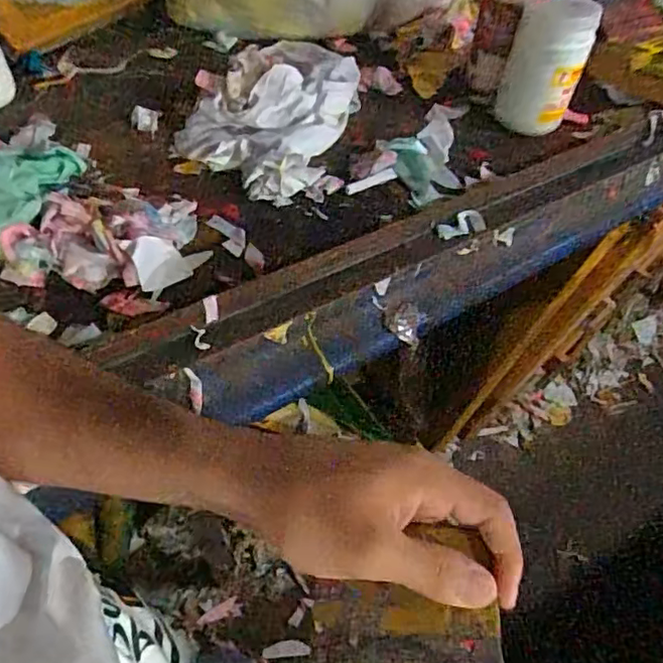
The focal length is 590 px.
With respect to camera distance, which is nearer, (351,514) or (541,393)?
(351,514)

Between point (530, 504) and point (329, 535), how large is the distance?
1465 mm

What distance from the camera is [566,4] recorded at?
0.740 m

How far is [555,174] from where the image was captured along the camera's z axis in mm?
803

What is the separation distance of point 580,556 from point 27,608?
1405 mm

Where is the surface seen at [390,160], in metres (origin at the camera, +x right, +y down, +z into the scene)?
(0.077, -0.224, 0.774)

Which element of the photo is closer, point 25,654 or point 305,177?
point 25,654

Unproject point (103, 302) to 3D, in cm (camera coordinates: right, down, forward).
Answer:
(-24.0, -3.0, 62.2)

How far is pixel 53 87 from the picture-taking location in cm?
89.6

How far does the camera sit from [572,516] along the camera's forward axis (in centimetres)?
155.2

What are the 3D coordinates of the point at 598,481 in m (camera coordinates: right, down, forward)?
(0.733, 0.412, 1.619)

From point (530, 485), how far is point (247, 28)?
1.318 metres

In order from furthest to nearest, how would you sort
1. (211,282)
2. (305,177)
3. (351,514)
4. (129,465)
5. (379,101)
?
(379,101), (305,177), (211,282), (129,465), (351,514)

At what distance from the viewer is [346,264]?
64.7cm

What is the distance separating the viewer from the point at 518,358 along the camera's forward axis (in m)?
1.269

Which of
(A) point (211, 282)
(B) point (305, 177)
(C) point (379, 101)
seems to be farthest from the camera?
(C) point (379, 101)

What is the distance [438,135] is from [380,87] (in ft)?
0.607

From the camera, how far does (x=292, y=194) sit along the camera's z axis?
728 millimetres

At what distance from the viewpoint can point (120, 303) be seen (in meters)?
0.622

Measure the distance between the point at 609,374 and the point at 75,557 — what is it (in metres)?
1.785

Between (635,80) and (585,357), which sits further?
(585,357)

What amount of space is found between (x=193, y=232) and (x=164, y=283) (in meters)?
0.084

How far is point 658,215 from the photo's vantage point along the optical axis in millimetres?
1029
